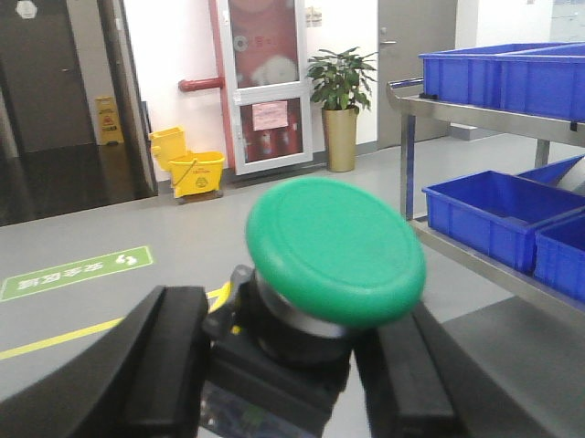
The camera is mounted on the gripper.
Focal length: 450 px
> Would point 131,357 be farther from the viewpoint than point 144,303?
no
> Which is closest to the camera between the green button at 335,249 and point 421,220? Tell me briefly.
The green button at 335,249, by the look of it.
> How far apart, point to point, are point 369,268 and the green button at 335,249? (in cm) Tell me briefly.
Roughly 0.8 cm.
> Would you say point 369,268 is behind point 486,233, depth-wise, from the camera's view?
no
